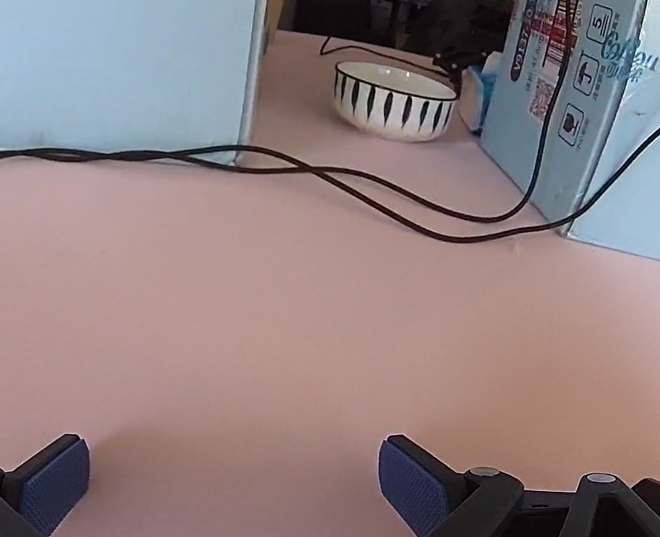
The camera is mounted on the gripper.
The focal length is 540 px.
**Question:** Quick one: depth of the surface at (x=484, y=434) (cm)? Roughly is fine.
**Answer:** 19 centimeters, roughly.

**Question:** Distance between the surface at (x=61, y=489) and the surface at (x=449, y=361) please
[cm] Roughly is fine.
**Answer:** Somewhere around 16 centimeters.

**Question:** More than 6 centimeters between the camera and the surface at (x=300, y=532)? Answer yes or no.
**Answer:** Yes.

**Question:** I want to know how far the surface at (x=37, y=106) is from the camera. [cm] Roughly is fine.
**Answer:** The surface at (x=37, y=106) sits about 30 centimeters away.

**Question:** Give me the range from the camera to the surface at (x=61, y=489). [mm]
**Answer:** The surface at (x=61, y=489) sits about 115 millimeters away.

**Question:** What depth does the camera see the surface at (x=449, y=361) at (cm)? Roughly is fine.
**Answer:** 23 centimeters from the camera.

